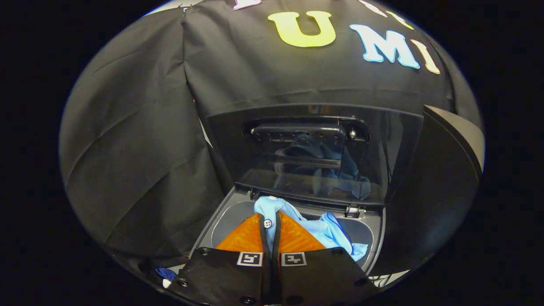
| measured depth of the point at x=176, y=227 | 560 mm |
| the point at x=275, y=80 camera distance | 612 mm |
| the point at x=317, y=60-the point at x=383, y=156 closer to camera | the point at x=383, y=156 |
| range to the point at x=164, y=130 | 506 mm |
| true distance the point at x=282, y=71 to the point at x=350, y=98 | 355 mm |
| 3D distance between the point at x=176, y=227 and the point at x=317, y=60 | 1203 mm |
